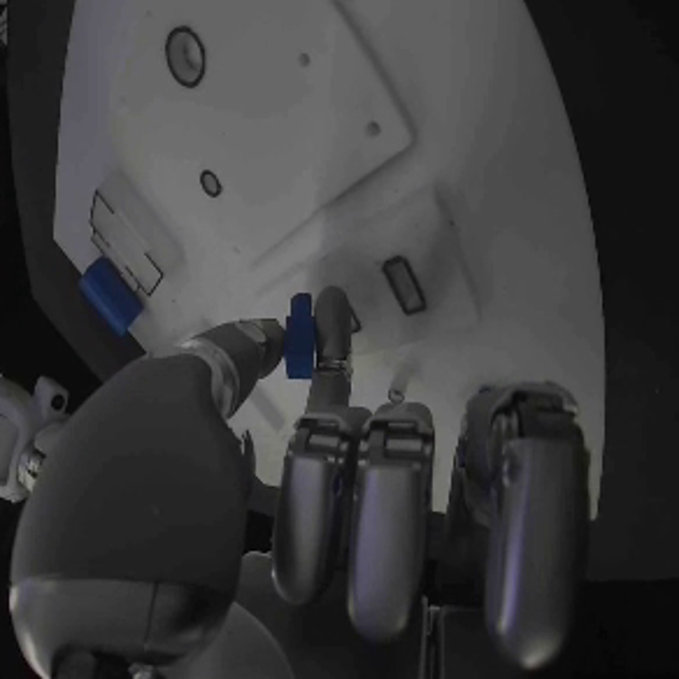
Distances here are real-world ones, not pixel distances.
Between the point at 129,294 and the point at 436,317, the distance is 246 mm.
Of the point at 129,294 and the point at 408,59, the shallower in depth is the point at 408,59.
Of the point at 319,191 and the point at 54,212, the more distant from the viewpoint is the point at 54,212.
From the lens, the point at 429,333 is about 148 mm away.
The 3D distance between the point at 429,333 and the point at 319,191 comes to 70 mm.
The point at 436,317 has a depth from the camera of 141 mm.
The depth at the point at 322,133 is 112 mm.
